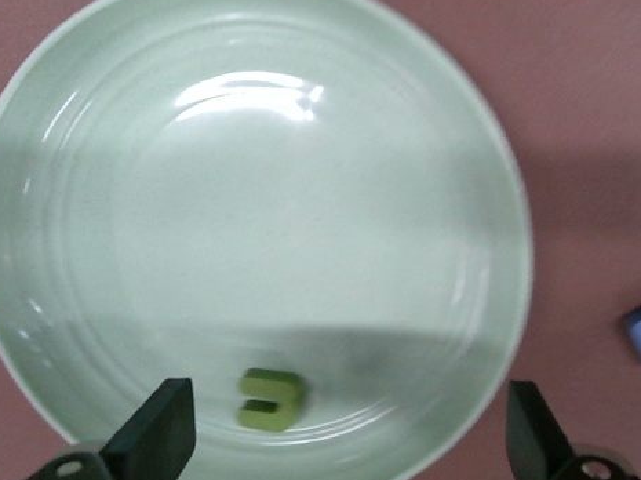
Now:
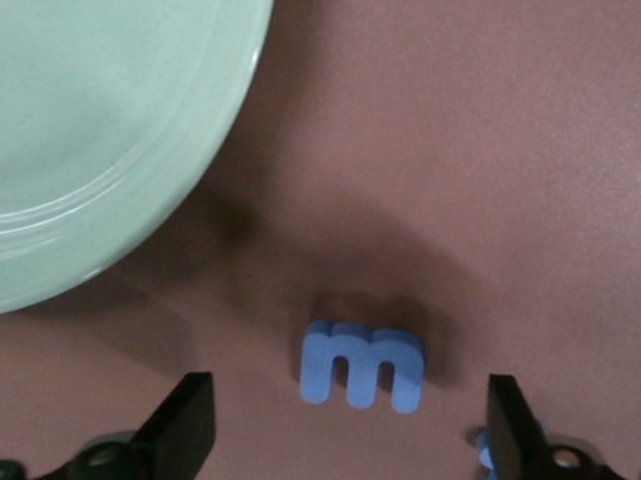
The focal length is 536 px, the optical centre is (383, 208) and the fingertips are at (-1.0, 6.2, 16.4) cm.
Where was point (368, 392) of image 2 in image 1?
out of view
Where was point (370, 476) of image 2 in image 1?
out of view
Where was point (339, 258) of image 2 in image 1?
[615, 266]
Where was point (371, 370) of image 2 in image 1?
out of view
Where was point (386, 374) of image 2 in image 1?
out of view
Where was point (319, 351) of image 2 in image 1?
out of view
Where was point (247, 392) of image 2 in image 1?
[613, 393]
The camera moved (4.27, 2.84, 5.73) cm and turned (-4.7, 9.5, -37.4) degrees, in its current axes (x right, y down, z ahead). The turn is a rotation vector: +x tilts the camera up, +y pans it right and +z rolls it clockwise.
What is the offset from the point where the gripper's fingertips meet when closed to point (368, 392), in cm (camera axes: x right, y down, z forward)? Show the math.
Same point in image 1: out of view, so can't triangulate
Estimated depth ≈ 16.0 cm
Right of the camera = (x - centre x) · depth / focal length = (368 - 383) · 16.0 / 536 = -0.4 cm
Down from the camera = (y - centre y) · depth / focal length = (392 - 208) · 16.0 / 536 = 5.5 cm
Offset = (right, down, depth) - fingertips = (-0.4, 5.5, 16.0) - (-1.0, 6.2, 16.4) = (0.6, -0.7, -0.4) cm
Between the fingers? yes
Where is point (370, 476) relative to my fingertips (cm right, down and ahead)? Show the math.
Same point in image 1: out of view, so can't triangulate
Estimated depth ≈ 17.6 cm
Right of the camera = (x - centre x) · depth / focal length = (370 - 383) · 17.6 / 536 = -0.4 cm
Down from the camera = (y - centre y) · depth / focal length = (476 - 208) · 17.6 / 536 = 8.8 cm
Offset = (right, down, depth) - fingertips = (-0.4, 8.8, 17.6) - (-1.0, 6.2, 16.4) = (0.6, 2.6, 1.2) cm
Between the fingers? no
